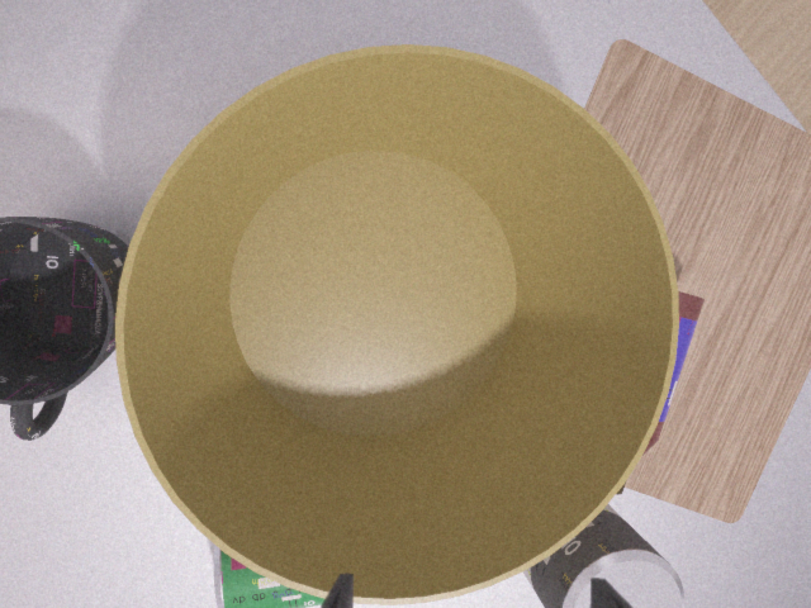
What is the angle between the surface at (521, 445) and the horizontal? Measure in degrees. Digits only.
76

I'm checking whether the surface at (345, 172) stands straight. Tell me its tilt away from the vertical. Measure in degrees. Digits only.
90

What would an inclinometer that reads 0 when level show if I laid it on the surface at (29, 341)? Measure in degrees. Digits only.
84

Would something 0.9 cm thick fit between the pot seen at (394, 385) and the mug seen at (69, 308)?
Yes

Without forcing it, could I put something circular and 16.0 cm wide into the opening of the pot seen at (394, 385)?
Yes

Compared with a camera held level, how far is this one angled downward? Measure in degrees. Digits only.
77

